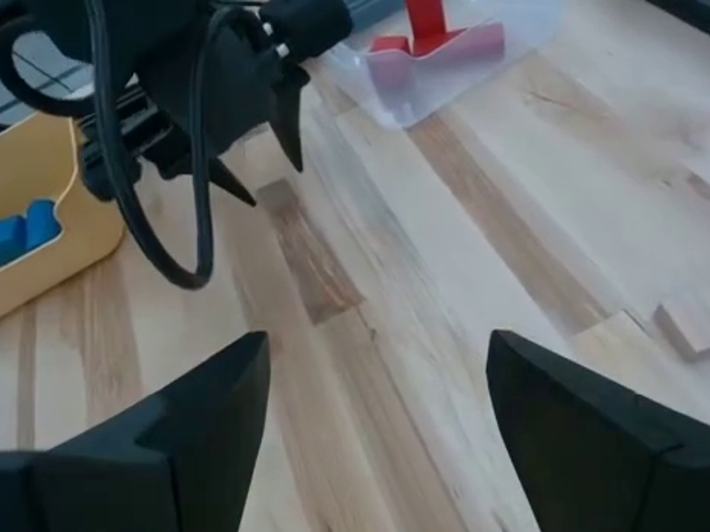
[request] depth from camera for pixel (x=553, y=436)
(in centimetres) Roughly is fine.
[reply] about 8 cm
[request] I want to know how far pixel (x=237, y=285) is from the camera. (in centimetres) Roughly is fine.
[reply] about 38 cm
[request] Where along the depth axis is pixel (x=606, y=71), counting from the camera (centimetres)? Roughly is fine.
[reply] about 39 cm
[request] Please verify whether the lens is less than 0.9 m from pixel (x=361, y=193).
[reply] yes
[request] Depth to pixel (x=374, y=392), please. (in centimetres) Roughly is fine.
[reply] about 30 cm
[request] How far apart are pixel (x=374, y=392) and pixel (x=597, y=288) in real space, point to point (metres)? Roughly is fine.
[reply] about 0.15 m
